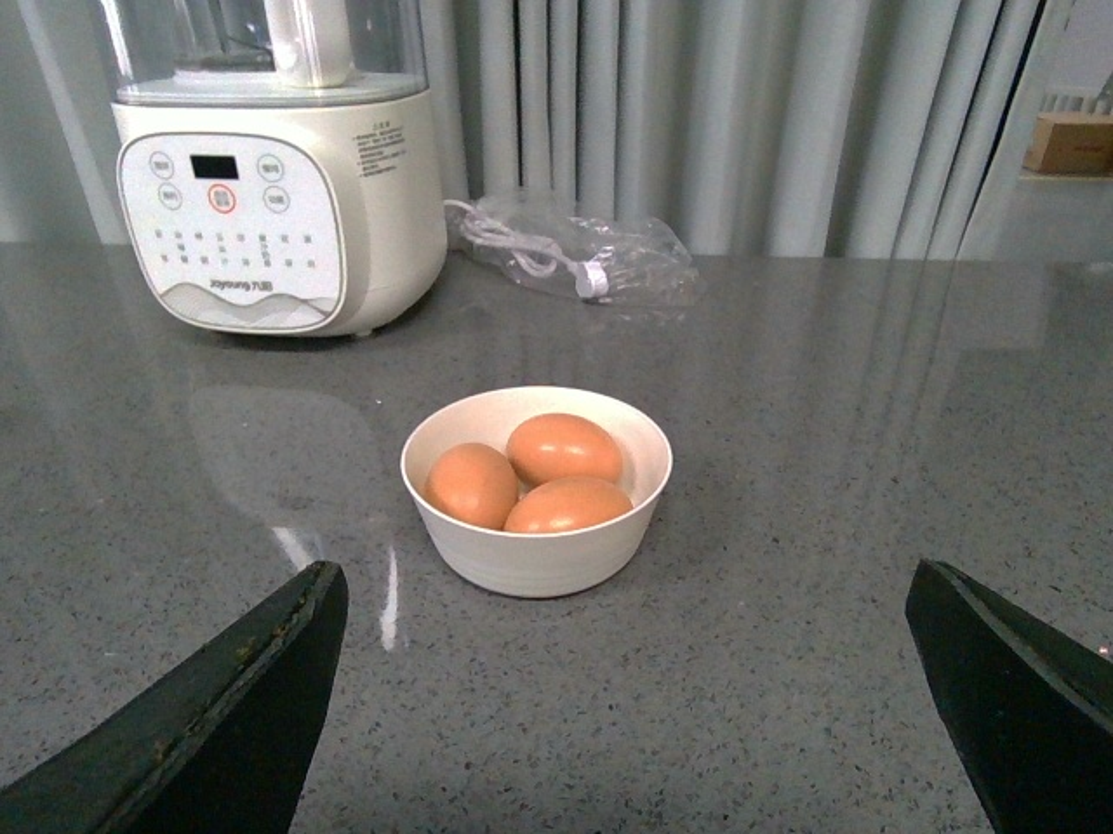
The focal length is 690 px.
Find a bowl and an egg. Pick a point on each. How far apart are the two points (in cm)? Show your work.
Bowl: pixel (534, 565), depth ≈ 27.5 cm
Egg: pixel (473, 482), depth ≈ 30.1 cm
Offset across the image ≈ 4.1 cm
Depth offset = 30.1 − 27.5 = 2.6 cm
Distance = √(offset across the image² + depth offset²) = √(4.1² + 2.6²) = 4.9 cm
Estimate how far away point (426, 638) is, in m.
0.278
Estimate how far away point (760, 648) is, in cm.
27.3
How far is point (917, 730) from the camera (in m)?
0.241
